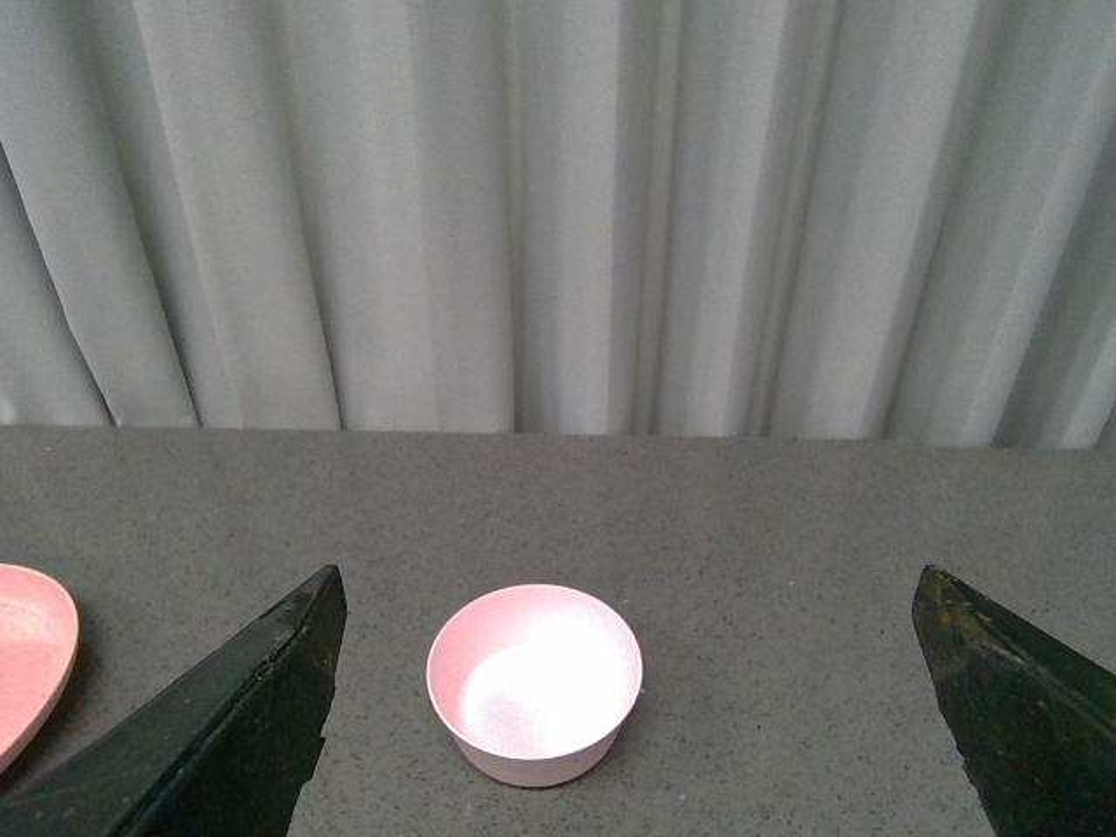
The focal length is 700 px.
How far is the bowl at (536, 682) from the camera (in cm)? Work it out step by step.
Real size ≈ 11.8 cm
Edges: (479, 769), (580, 592)
Size in the image = sqrt((580 - 479)^2 + (769 - 592)^2) = 204 px
Distance = focal length * real size / size in the image = 700 * 11.8 / 204 = 40.5 cm
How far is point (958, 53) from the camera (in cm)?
51.6
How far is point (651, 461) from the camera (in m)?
0.656
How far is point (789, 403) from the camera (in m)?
0.727
